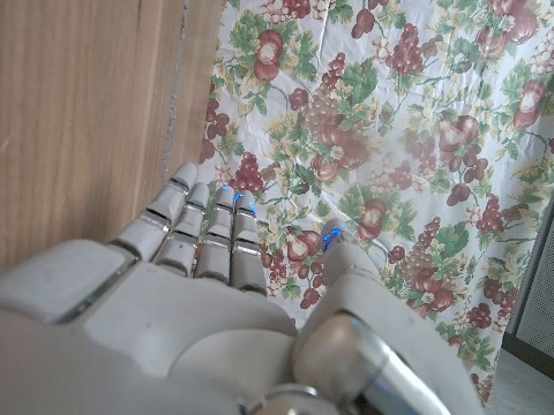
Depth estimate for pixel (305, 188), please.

It's 0.614 metres away.

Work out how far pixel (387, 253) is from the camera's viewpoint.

Depth: 0.663 metres.

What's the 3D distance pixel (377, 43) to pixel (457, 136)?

I'd say 0.265 metres.

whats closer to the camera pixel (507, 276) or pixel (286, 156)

Pixel (286, 156) is the nearer one.

